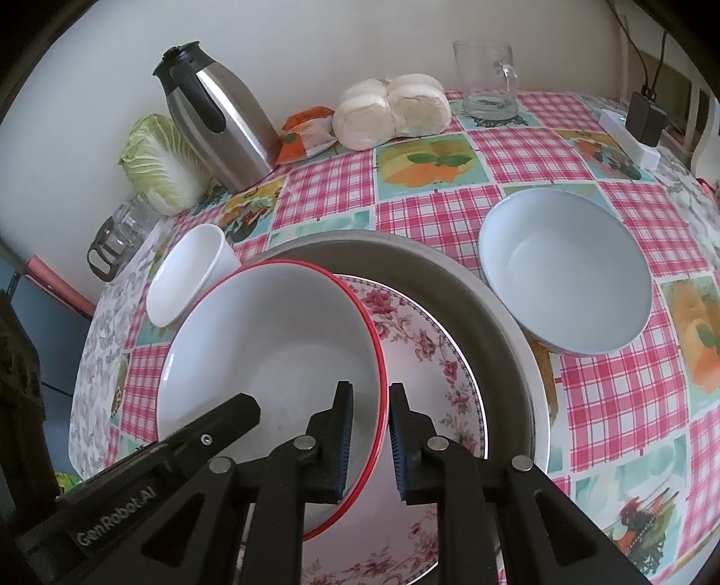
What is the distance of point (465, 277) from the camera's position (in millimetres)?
126

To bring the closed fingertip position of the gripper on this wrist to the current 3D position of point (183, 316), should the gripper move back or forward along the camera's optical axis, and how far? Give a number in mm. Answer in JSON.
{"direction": "forward", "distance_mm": 63}

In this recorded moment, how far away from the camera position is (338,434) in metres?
0.08

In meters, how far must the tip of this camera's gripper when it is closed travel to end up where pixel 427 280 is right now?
0.06

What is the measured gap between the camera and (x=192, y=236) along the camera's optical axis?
0.817ft

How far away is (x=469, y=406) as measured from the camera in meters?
0.11

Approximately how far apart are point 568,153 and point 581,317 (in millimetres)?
234

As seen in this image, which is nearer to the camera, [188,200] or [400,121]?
[400,121]

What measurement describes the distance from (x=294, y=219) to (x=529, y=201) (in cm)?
23.7

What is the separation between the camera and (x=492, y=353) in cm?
11.0

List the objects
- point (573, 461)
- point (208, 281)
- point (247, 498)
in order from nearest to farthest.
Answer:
point (247, 498), point (573, 461), point (208, 281)

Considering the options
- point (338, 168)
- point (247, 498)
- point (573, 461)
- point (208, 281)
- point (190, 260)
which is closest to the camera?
point (247, 498)

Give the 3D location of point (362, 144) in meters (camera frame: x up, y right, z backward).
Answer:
(0.220, -0.004, -0.304)

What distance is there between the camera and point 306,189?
308mm

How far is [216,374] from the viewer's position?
0.439 feet

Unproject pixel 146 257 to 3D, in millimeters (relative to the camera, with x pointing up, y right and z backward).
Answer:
(123, -451, -429)

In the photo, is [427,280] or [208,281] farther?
[208,281]

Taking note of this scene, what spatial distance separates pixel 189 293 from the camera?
0.894 feet

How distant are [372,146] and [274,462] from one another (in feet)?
1.17

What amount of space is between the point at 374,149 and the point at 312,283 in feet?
0.92

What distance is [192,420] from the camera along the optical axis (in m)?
0.12

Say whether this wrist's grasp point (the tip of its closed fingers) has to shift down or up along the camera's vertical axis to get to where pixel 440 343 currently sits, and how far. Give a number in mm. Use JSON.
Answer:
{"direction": "up", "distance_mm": 24}

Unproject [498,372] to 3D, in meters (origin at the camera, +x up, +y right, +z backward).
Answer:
(-0.024, 0.056, -0.106)

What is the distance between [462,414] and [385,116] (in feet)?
1.06

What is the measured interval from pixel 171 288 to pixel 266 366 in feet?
0.64

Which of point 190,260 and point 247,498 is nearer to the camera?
point 247,498

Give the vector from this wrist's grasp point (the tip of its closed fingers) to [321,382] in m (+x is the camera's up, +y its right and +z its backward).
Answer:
(0.002, -0.024, -0.012)
